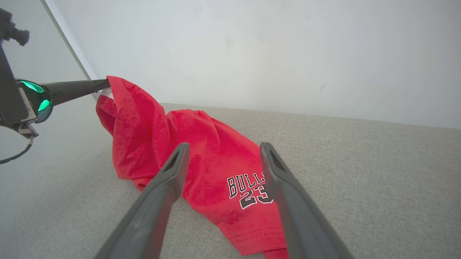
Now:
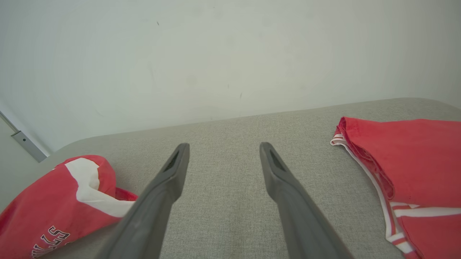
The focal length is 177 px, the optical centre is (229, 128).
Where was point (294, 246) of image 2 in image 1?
on the gripper
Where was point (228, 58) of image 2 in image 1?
[321, 44]
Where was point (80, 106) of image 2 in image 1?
[149, 69]
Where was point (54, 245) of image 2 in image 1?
hidden
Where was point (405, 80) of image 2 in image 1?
out of view
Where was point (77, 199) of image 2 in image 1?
hidden
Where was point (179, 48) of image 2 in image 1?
[266, 24]
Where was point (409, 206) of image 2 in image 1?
out of view
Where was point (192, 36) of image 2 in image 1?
[285, 11]
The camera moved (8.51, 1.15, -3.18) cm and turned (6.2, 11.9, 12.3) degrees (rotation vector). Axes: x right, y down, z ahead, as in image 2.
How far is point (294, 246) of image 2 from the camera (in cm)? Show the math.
Match in image 1: it moves with the camera, so can't triangulate
Estimated depth ≈ 6.3 cm
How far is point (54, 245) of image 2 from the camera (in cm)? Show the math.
Match in image 1: hidden, so can't triangulate
Estimated depth ≈ 19.0 cm
